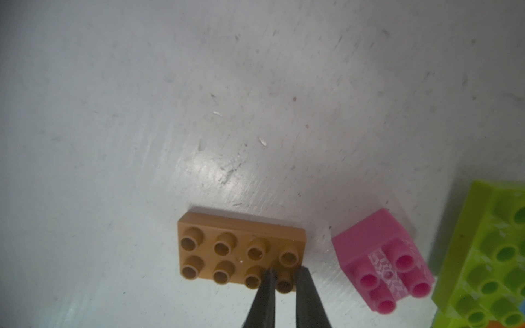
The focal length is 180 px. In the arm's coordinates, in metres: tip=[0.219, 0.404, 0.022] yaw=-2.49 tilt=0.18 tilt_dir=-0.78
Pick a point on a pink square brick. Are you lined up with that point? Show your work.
Pink square brick: at (381, 261)
Going straight down, the gripper lands at: (277, 274)
Offset right in the image ≈ 0.045 m
Offset up in the image ≈ 0.017 m
Image right, in the arm's axes = (cos(yaw), sin(yaw)) = (cos(-2.49), sin(-2.49)) = (-0.795, -0.606)
Image up, in the arm's axes = (-sin(yaw), cos(yaw)) = (0.606, -0.795)
Move = offset right × image right + offset up × image up = 0.045 × (-0.795, -0.606) + 0.017 × (0.606, -0.795) = (-0.025, -0.041) m
Target = tip + move = (0.219, 0.404) + (-0.025, -0.041) = (0.194, 0.363) m
Distance to move = √((-0.025)² + (-0.041)²) = 0.048 m
Lined up (within 0.02 m)? 0.048 ≥ 0.02, so no
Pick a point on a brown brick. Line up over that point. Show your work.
Brown brick: at (236, 253)
Going straight down, the gripper lands at: (277, 274)
Offset right in the image ≈ -0.020 m
Offset up in the image ≈ 0.012 m
Image right, in the arm's axes = (cos(yaw), sin(yaw)) = (cos(-2.49), sin(-2.49)) = (-0.795, -0.606)
Image up, in the arm's axes = (-sin(yaw), cos(yaw)) = (0.606, -0.795)
Move = offset right × image right + offset up × image up = -0.020 × (-0.795, -0.606) + 0.012 × (0.606, -0.795) = (0.023, 0.003) m
Target = tip + move = (0.219, 0.404) + (0.023, 0.003) = (0.242, 0.407) m
Distance to move = √(0.023² + 0.003²) = 0.023 m
Lined up already (within 0.02 m)? 0.023 ≥ 0.02, so no
